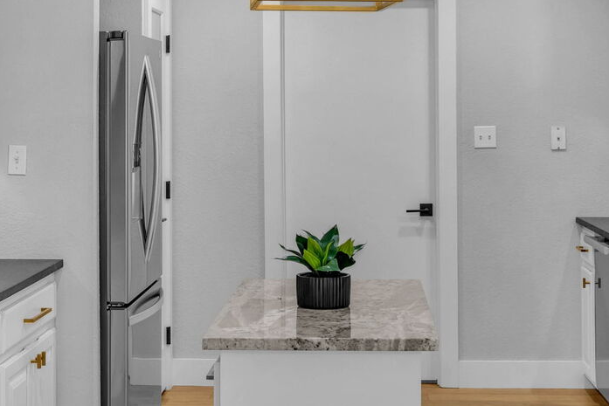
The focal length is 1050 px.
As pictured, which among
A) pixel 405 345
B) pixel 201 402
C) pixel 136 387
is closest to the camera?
pixel 405 345

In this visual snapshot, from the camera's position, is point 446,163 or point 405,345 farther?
point 446,163

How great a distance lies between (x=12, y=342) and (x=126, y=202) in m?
0.83

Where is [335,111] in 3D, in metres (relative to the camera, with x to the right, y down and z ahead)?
(0.17, -0.50, 5.65)

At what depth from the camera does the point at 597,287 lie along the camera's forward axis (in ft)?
17.0

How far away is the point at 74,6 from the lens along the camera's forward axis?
4.03 meters

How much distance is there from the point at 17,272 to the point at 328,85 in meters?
2.34

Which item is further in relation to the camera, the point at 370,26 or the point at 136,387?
the point at 370,26

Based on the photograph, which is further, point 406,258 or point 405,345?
point 406,258

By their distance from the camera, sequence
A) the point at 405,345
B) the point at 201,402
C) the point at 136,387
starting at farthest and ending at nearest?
the point at 201,402
the point at 136,387
the point at 405,345

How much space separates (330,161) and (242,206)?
1.75ft

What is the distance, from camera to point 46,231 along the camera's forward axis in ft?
13.5

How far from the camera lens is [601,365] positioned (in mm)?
5168

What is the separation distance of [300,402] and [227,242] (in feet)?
9.33

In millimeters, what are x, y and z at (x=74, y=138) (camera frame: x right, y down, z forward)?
(-888, -252, 4068)

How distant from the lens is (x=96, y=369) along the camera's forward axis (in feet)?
13.7

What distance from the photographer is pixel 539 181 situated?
559 cm

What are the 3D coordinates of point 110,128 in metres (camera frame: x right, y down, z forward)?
(-0.78, -0.30, 4.20)

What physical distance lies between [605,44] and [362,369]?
3.34 meters

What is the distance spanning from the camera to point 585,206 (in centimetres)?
559

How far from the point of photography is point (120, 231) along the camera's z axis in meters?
4.22

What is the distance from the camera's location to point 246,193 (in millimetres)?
5638

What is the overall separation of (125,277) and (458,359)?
218 centimetres
